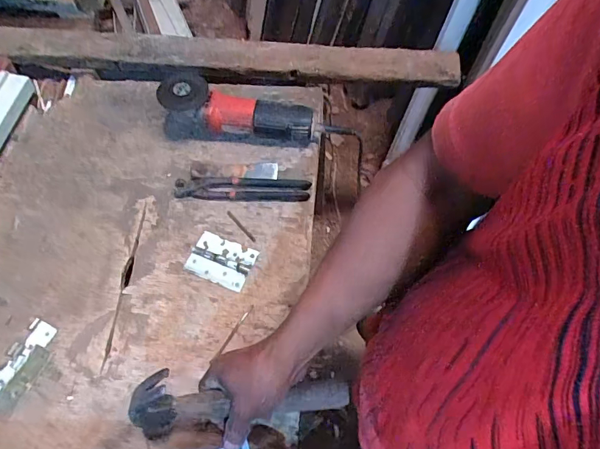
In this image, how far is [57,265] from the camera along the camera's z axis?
0.65m

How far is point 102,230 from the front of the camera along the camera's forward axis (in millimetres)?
685

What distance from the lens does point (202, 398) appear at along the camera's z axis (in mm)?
460

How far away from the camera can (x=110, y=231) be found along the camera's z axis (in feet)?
2.25

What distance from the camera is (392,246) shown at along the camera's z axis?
0.38 meters

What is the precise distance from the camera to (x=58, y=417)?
0.55 meters

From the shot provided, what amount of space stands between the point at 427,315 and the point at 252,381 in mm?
203

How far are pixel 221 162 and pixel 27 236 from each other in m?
0.33

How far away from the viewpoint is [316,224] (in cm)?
125.5

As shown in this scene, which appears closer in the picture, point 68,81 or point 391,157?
point 68,81

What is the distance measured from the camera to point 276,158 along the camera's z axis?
2.402 ft

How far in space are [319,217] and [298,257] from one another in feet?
1.99

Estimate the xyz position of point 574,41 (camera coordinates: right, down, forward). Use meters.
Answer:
(0.149, -0.100, 0.230)

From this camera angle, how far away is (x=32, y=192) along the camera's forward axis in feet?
2.32

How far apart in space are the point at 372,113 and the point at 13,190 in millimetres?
1058

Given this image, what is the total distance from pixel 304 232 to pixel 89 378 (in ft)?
1.20

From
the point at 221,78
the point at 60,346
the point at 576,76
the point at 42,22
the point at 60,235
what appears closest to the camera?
the point at 576,76

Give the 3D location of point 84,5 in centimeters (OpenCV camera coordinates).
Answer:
(-58.3, -59.2, 114.2)

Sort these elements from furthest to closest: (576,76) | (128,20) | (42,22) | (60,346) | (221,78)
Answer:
(128,20) → (42,22) → (221,78) → (60,346) → (576,76)

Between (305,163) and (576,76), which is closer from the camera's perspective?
(576,76)

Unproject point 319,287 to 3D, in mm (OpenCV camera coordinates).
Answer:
(19, 61, 411)

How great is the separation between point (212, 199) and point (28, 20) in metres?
0.98

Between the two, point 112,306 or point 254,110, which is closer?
point 112,306
